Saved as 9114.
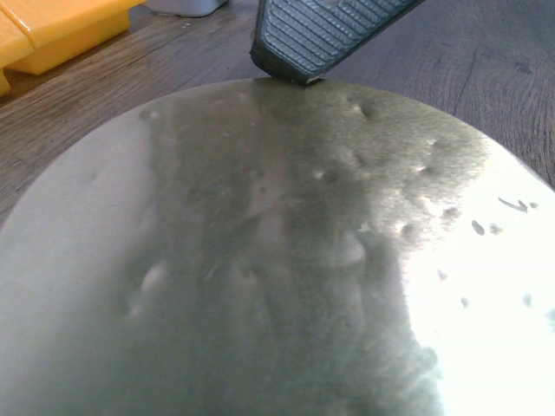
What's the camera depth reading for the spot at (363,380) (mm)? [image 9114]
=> 42 mm.
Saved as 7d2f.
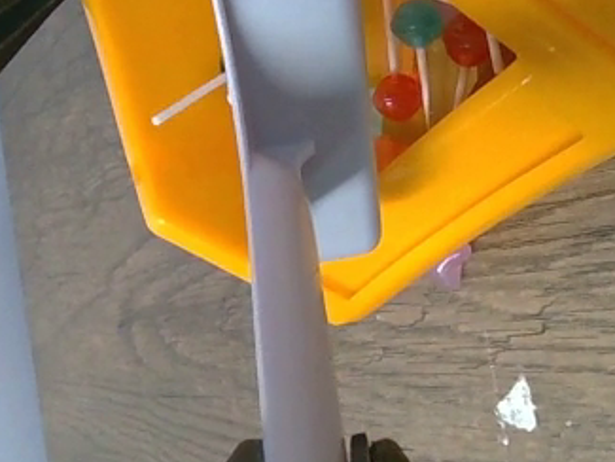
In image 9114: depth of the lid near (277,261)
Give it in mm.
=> 52 mm.
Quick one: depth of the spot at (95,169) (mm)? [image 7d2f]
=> 449 mm.
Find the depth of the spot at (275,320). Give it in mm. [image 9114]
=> 47 mm.
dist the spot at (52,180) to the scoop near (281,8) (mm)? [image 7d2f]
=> 440 mm.
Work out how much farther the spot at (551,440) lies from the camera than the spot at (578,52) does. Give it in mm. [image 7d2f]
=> 75 mm.
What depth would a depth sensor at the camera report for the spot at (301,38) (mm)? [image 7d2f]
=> 119 mm.
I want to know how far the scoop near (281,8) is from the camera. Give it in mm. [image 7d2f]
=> 117 mm.
